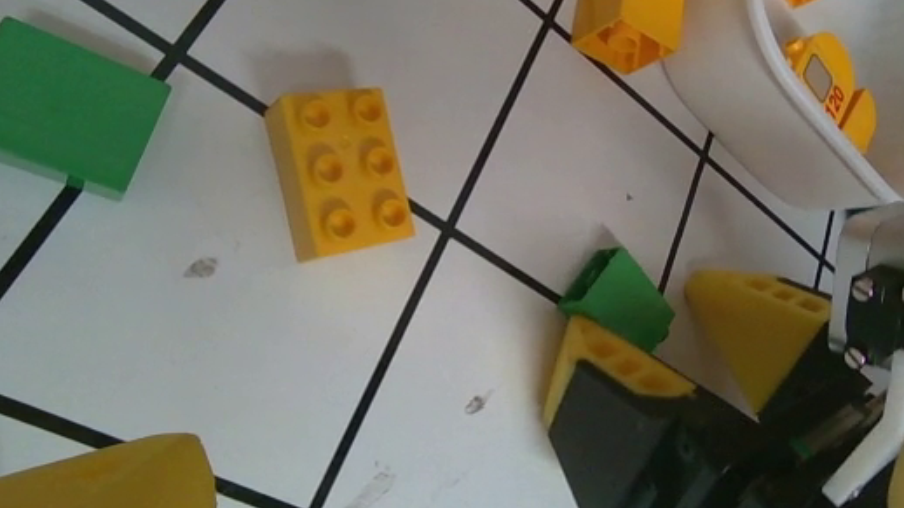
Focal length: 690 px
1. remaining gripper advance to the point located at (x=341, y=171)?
11.5 centimetres
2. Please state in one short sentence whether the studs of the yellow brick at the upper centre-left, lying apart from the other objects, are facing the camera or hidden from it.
The studs of that brick are facing the camera.
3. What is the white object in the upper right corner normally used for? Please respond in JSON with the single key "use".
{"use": "holding or storing items"}
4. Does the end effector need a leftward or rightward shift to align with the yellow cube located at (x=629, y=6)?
right
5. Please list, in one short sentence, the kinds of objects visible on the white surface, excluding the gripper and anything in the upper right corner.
Yellow and green toy bricks are visible on the white surface, along with a rounded yellow object at the lower left.
